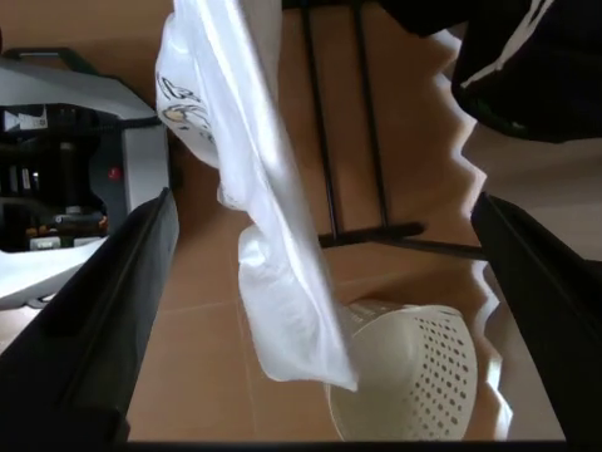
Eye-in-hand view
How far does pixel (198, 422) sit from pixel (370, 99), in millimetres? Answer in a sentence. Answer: The 3D distance between pixel (370, 99) and pixel (198, 422) comes to 1076 millimetres.
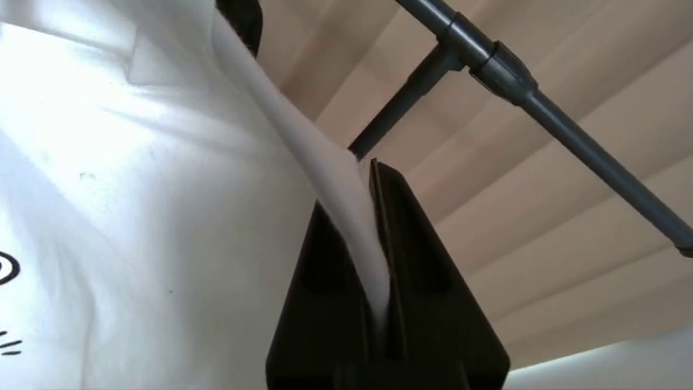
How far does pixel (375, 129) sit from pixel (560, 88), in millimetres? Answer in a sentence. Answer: The 3D distance between pixel (560, 88) and pixel (375, 129) comes to 378 millimetres.
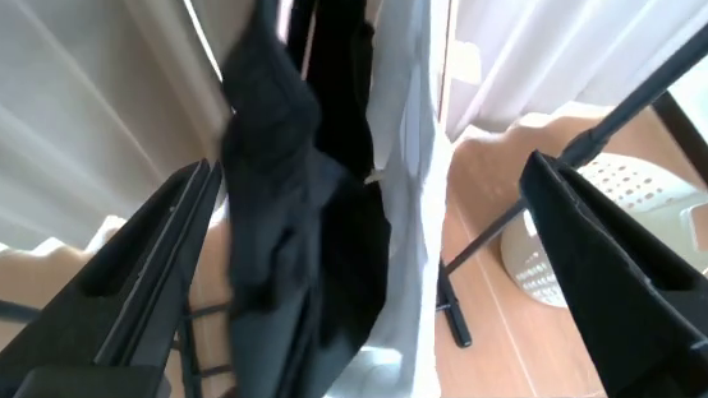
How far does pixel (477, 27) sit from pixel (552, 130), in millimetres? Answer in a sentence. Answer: The 3D distance between pixel (552, 130) and pixel (477, 27) comes to 730 millimetres.
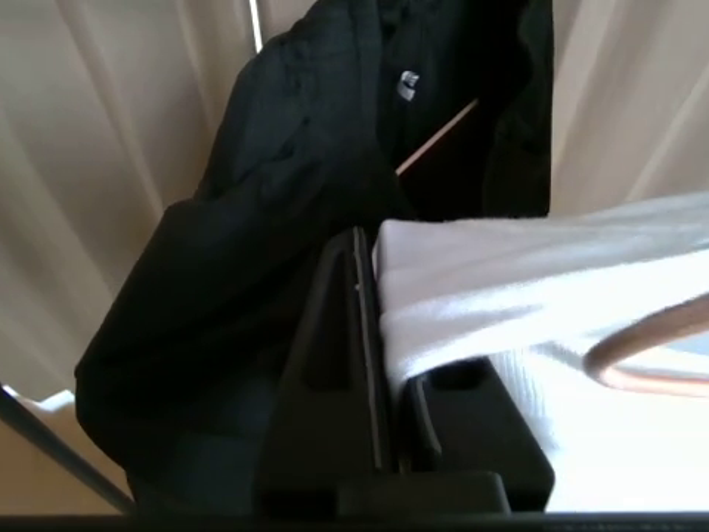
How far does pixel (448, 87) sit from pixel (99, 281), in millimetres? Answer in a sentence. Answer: The 3D distance between pixel (99, 281) and pixel (448, 87) comes to 752 millimetres.
